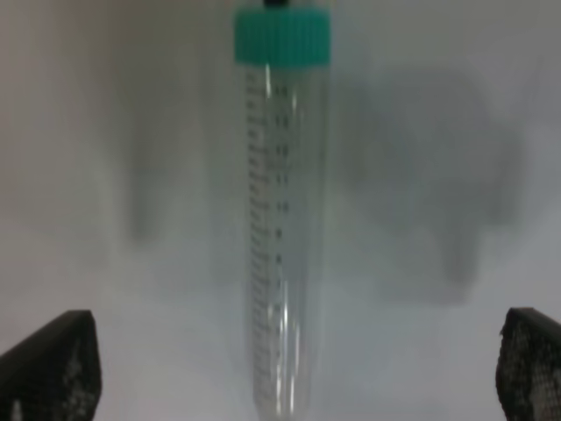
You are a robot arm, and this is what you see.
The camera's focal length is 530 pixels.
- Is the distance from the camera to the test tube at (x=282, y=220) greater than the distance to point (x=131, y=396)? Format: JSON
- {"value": false}
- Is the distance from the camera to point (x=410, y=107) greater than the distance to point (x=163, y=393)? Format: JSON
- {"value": false}
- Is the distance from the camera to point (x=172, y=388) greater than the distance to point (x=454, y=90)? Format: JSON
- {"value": true}
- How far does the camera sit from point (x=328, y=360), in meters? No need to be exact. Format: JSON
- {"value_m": 0.15}
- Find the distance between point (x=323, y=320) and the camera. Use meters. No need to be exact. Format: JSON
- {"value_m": 0.15}
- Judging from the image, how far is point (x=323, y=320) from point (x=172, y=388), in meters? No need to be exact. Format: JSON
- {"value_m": 0.05}
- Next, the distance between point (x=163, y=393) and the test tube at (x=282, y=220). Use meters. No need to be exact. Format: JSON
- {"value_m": 0.07}
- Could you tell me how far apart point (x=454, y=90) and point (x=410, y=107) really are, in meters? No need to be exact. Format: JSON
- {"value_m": 0.01}
